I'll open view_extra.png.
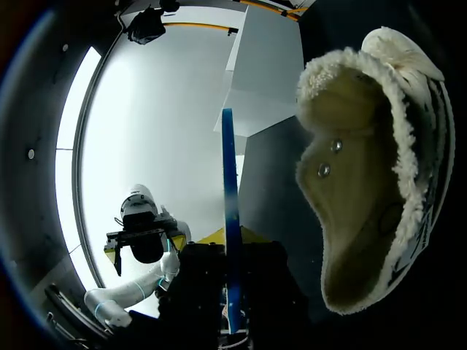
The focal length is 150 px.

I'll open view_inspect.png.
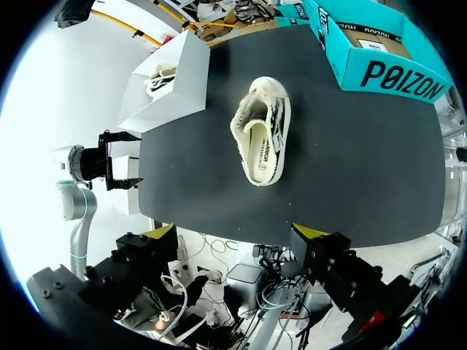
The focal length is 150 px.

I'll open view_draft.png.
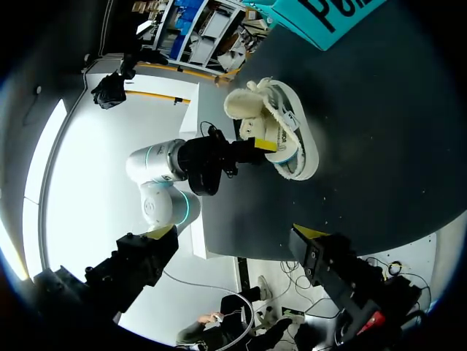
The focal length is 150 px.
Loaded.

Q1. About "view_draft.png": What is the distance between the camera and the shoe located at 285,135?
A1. Approximately 25.5 centimetres.

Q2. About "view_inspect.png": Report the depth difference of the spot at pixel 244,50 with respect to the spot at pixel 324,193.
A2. The spot at pixel 244,50 sits 9.6 centimetres further back.

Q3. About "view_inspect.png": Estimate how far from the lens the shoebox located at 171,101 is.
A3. 37.1 centimetres or so.

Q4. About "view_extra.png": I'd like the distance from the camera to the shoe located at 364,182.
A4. Roughly 7.9 centimetres from the viewpoint.

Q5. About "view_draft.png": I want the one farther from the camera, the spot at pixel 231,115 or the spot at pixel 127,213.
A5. The spot at pixel 127,213 is farther.

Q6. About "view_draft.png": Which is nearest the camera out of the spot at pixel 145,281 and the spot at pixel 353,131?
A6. That's the spot at pixel 145,281.

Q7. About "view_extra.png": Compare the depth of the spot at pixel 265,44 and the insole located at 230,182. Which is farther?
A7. Probably the spot at pixel 265,44.

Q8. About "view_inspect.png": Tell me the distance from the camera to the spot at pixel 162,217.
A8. Around 51.8 centimetres.

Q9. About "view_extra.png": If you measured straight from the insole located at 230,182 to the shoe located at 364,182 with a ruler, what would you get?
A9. They're about 9.7 centimetres apart.

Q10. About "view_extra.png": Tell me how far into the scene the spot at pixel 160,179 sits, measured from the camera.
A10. 136.9 centimetres or so.

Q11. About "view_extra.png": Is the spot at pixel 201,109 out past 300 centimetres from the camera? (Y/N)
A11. N

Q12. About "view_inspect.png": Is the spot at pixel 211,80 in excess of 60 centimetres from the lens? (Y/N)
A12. N

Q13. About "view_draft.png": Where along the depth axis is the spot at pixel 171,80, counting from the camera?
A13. That's 178.9 centimetres.

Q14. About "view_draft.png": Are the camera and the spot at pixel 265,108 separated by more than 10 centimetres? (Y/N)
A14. Y

